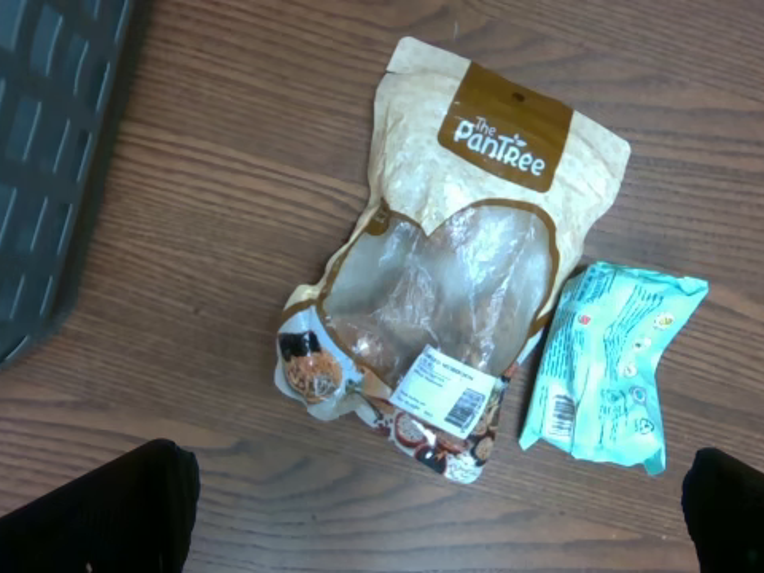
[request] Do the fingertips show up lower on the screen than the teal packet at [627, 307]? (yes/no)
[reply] yes
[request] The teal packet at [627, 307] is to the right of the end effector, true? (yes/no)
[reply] yes
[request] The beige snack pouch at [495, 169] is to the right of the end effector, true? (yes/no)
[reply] yes
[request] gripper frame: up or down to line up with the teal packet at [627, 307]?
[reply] down
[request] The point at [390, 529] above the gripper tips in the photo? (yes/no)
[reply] no
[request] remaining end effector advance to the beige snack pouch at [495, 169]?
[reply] 8.4 in
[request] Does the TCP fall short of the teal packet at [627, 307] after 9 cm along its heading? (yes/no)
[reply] yes
